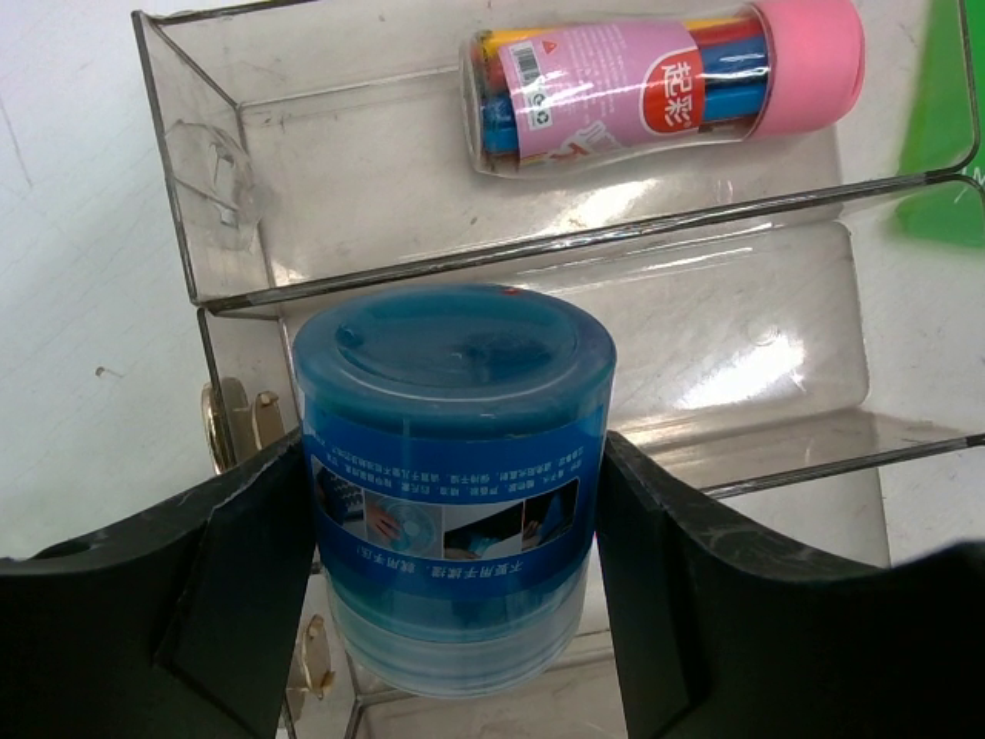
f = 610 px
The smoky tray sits 235mm from the camera.
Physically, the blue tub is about 88mm in length.
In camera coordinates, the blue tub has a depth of 98mm.
